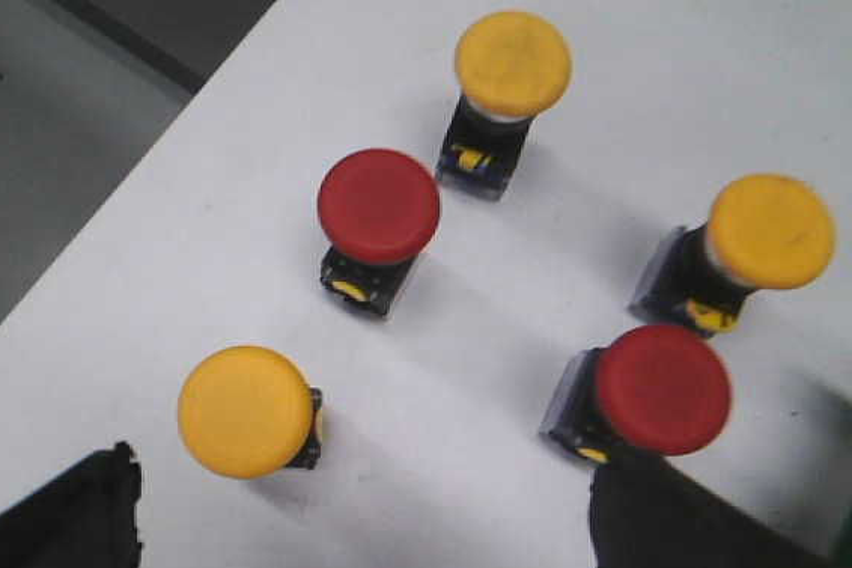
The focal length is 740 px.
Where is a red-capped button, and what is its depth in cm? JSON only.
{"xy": [378, 202], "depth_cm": 22.5}
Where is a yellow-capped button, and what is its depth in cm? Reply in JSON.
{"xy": [244, 413], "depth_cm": 20.9}
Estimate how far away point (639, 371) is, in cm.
21.5
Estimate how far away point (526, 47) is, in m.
0.240
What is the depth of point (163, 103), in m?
1.134
